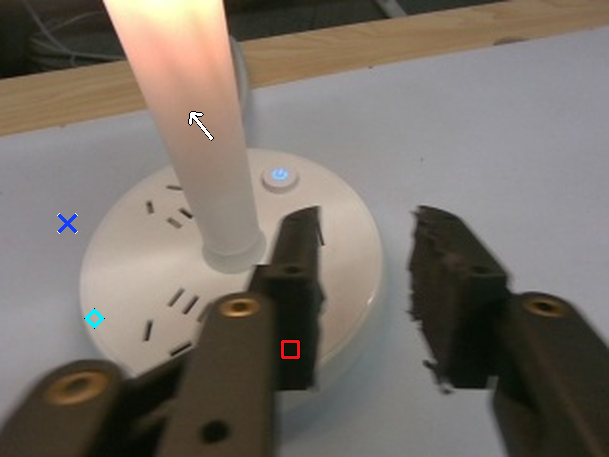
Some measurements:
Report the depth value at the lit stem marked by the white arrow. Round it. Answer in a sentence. It's roughly 10 cm from the lens.
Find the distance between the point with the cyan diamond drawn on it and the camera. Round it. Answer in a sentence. I'd say 15 cm.
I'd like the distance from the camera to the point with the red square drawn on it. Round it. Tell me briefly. Somewhere near 8 cm.
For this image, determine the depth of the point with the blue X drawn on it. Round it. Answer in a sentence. The point with the blue X drawn on it sits about 21 cm away.
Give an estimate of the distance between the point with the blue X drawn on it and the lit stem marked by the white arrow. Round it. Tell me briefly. Estimated: 14 cm.
